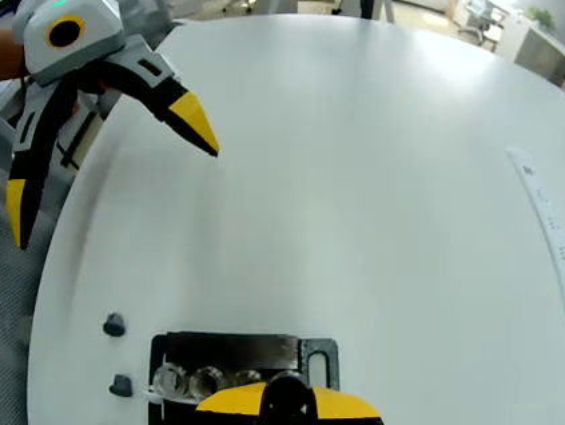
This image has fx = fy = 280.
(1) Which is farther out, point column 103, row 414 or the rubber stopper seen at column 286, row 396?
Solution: point column 103, row 414
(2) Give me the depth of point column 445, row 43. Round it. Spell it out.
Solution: fifty-two centimetres
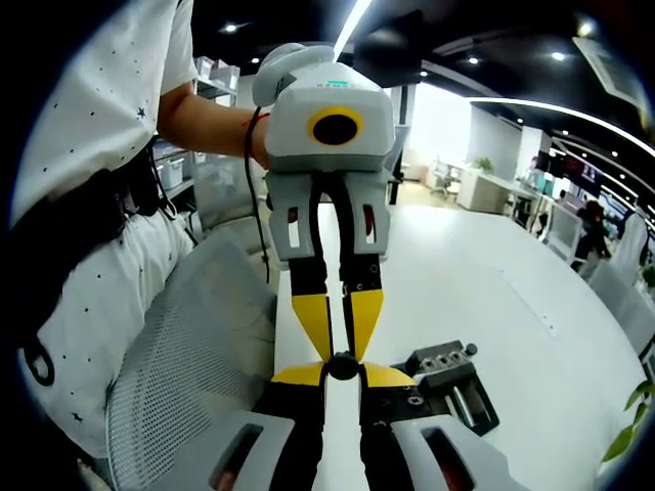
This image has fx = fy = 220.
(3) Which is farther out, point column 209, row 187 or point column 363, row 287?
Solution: point column 209, row 187
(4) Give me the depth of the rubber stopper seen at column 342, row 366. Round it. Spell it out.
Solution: eleven centimetres
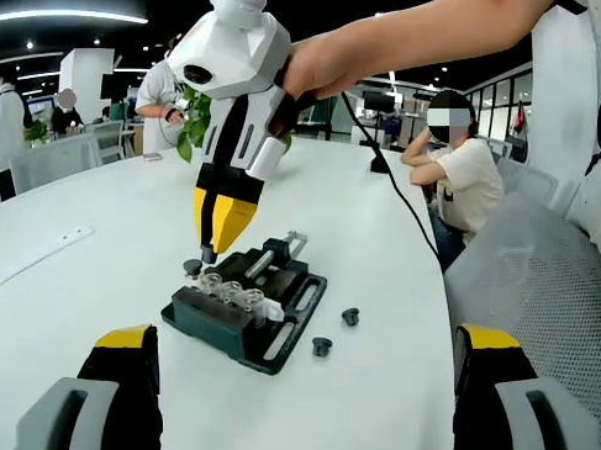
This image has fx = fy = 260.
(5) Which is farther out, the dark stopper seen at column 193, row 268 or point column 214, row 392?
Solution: the dark stopper seen at column 193, row 268
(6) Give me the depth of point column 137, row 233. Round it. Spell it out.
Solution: thirty-nine centimetres
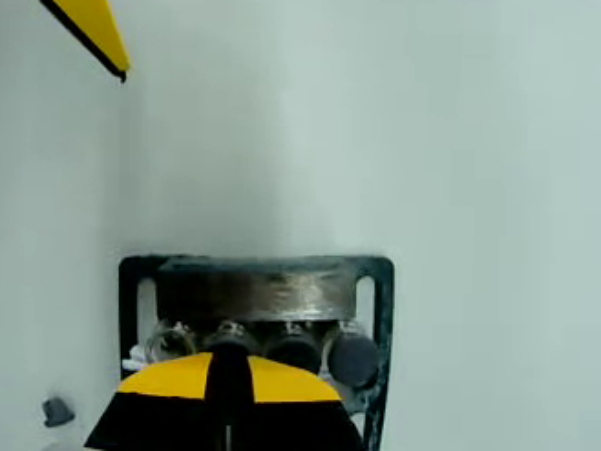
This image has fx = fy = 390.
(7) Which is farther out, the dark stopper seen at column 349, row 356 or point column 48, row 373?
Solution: point column 48, row 373
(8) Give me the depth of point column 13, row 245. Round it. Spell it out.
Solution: eighteen centimetres
